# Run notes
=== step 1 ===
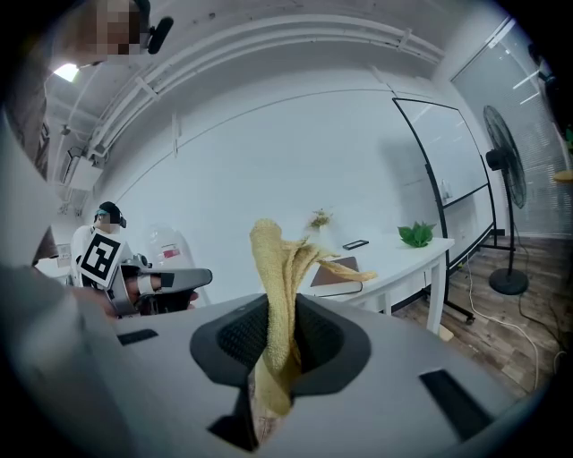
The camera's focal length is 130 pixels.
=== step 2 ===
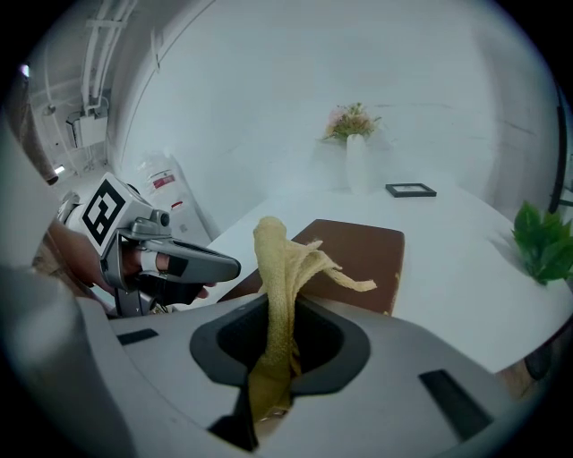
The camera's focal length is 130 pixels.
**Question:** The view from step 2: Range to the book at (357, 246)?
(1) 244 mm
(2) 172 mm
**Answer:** (2)

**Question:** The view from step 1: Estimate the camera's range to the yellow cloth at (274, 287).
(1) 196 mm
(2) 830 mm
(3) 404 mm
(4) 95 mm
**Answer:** (4)

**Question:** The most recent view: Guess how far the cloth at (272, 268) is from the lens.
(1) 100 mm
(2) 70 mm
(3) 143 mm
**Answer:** (1)

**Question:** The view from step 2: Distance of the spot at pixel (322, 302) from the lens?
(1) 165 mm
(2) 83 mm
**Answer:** (2)

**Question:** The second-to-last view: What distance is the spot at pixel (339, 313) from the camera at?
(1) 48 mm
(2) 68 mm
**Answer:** (2)

